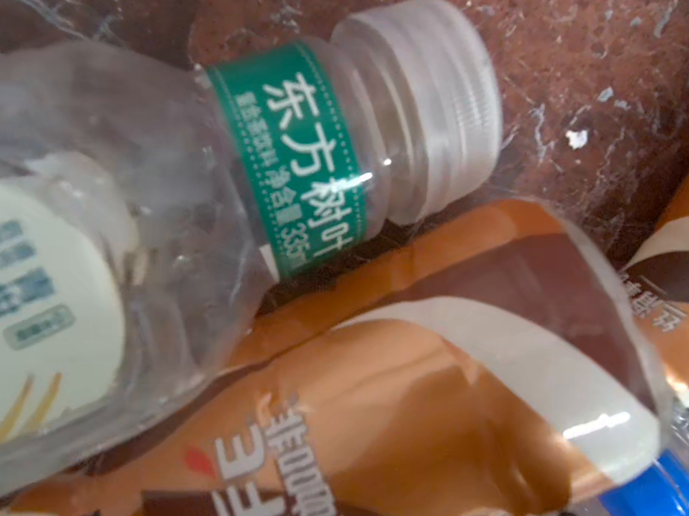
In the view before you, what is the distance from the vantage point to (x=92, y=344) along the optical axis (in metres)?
0.069

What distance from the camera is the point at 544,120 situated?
0.448ft

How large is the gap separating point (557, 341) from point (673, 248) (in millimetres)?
65

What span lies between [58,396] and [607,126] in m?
0.144

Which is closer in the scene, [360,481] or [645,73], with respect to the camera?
[360,481]

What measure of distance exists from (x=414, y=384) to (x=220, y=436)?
3.4 cm

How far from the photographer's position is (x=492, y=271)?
87mm

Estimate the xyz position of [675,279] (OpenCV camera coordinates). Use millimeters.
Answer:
(79, 5, 122)

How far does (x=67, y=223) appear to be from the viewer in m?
0.064

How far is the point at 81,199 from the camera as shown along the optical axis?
65 mm

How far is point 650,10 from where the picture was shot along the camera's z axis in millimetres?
135

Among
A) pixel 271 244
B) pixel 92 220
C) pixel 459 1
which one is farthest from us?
pixel 459 1

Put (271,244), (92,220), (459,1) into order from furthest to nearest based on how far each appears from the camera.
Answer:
1. (459,1)
2. (271,244)
3. (92,220)

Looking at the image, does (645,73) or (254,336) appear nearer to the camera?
(254,336)

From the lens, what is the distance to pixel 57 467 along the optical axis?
0.258ft

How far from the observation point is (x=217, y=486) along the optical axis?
0.084 m

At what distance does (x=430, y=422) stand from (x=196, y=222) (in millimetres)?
48

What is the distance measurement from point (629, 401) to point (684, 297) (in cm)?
5.4

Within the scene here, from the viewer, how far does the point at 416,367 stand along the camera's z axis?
8.2 centimetres

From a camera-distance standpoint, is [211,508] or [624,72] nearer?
[211,508]

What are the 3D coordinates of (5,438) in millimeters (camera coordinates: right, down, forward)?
(-48, 24, 68)

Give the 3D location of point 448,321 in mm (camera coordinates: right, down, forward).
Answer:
(17, 10, 84)

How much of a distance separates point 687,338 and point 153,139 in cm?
12.3
